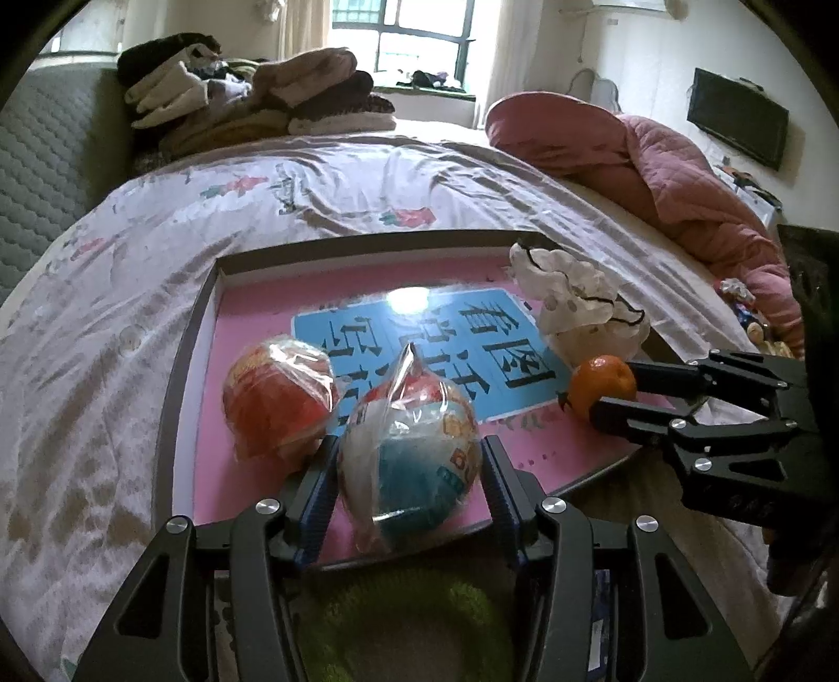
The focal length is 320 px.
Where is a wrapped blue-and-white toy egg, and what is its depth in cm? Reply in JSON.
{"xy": [415, 471], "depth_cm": 9.2}
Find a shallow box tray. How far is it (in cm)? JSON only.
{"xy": [191, 336], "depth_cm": 16.0}
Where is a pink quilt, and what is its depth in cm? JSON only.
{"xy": [655, 162], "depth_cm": 49.6}
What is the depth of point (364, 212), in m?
0.35
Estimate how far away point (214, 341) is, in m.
0.19
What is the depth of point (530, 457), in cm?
15.0
